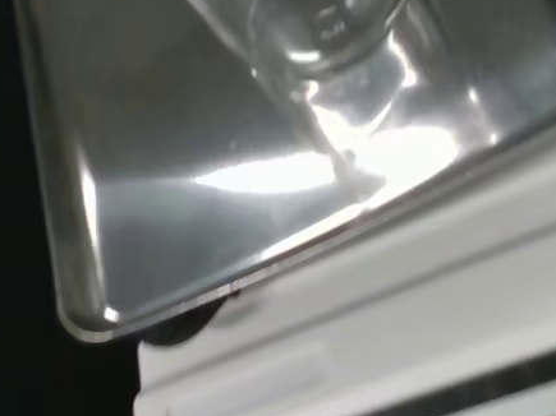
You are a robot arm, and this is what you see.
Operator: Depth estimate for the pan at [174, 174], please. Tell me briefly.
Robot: 19.7 centimeters, roughly.
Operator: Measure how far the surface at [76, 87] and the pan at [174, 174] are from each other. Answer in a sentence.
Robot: It's about 5.0 centimeters.
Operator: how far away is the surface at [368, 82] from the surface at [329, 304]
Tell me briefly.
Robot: Just about 5.3 centimeters.
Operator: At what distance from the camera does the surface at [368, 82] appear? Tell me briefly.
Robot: About 18.1 centimeters from the camera.
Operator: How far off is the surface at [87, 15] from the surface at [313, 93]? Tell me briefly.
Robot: Looks like 8.8 centimeters.
